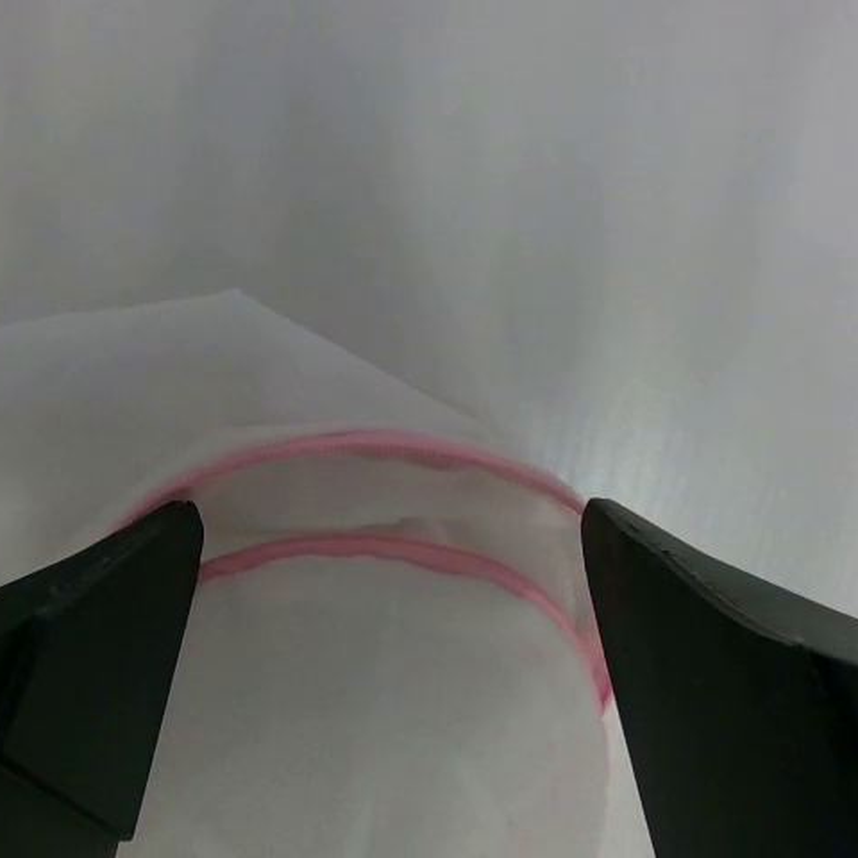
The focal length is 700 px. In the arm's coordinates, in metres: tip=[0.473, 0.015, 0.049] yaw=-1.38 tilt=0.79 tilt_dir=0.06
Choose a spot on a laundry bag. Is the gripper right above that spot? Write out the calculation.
Laundry bag: pixel (394, 683)
Spot straight below the gripper: (378, 501)
Gap right in the image ≈ 0.003 m
Gap up in the image ≈ -0.047 m
Image right, in the arm's axes = (cos(yaw), sin(yaw)) = (cos(-1.38), sin(-1.38)) = (0.190, -0.982)
Image up, in the arm's axes = (-sin(yaw), cos(yaw)) = (0.982, 0.190)
Move = gap right · image right + gap up · image up = 0.003 · (0.190, -0.982) + (-0.047) · (0.982, 0.190) = (-0.046, -0.012) m
Target = tip + move = (0.473, 0.015) + (-0.046, -0.012) = (0.427, 0.003) m
Distance to move = √((-0.046)² + (-0.012)²) = 0.048 m
Lined up (within 0.02 m)? 0.048 ≥ 0.02, so no
